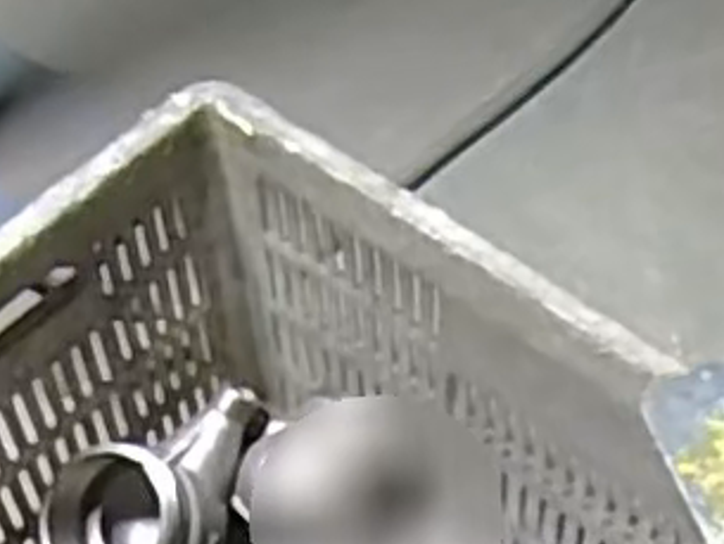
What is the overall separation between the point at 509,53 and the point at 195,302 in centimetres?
38.4

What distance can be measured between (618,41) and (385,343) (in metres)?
0.429

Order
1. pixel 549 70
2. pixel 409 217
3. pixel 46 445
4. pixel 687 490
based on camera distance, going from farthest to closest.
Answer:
pixel 549 70
pixel 46 445
pixel 409 217
pixel 687 490

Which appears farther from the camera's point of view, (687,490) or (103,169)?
(103,169)

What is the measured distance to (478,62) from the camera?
1.091m

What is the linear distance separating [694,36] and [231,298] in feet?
1.488

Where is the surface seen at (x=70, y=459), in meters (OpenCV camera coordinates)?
(-0.158, 0.102, 0.815)

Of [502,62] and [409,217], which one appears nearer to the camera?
[409,217]

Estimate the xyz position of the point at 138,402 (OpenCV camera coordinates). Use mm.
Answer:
(-124, 73, 832)

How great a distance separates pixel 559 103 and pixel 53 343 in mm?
462

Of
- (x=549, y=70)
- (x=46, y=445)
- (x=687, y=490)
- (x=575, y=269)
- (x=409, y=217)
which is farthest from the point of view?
(x=549, y=70)

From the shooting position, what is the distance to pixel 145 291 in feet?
2.563

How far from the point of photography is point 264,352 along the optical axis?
88.6cm

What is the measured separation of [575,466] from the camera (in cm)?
73.0

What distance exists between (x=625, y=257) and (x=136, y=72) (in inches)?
15.04

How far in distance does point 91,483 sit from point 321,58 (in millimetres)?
410

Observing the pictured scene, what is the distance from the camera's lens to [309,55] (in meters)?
1.103

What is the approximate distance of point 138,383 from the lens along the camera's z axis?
0.828m

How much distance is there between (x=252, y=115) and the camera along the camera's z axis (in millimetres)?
728

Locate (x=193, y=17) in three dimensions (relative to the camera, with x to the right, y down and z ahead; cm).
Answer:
(-12.6, -19.1, 112.4)

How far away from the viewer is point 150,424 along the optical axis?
2.800 feet

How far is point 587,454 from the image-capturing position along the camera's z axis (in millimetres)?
713

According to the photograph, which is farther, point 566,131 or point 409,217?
point 566,131
